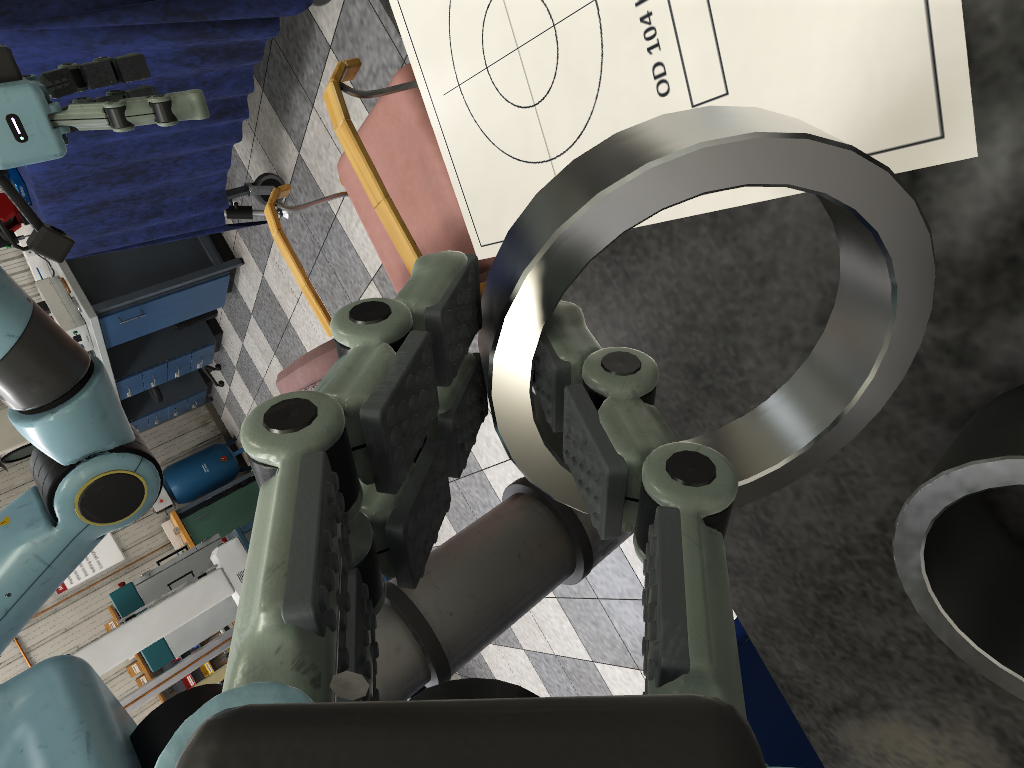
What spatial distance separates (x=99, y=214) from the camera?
222.4cm

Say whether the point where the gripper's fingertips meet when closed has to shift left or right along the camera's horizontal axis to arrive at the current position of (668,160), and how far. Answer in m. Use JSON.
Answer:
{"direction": "right", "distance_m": 0.030}

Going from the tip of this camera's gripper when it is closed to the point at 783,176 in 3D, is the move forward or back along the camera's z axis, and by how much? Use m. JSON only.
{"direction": "back", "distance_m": 0.026}

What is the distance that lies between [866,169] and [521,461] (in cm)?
9.4

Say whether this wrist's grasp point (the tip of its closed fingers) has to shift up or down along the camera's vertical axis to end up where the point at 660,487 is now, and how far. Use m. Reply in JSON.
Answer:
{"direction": "down", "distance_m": 0.023}

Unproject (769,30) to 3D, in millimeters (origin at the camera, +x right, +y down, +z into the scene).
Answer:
(98, -134, 241)

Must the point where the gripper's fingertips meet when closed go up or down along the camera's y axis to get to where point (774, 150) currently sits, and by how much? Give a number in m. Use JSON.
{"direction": "up", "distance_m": 0.036}

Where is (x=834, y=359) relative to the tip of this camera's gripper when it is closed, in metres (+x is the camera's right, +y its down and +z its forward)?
(0.086, 0.001, 0.020)

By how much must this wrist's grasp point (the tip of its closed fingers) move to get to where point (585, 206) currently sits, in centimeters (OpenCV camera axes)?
(1.6, -2.6, -2.8)

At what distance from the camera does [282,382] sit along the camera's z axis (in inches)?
45.58

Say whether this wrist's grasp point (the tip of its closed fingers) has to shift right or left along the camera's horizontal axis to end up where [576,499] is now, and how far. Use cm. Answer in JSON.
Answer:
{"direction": "right", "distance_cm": 1.9}

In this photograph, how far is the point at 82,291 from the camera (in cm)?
332.3

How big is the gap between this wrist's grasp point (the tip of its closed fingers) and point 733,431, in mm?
79

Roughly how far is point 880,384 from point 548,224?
95mm

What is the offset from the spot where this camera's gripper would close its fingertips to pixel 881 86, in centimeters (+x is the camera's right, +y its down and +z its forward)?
(13.1, -9.7, 7.6)

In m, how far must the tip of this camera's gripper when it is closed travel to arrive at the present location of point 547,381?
0.019

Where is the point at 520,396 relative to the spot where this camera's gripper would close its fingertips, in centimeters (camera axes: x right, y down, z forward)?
(0.4, 1.0, -0.4)

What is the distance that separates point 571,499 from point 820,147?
96mm

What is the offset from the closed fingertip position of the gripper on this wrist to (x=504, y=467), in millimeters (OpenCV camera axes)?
(-27, 328, 2288)

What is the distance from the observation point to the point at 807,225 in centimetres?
26.2
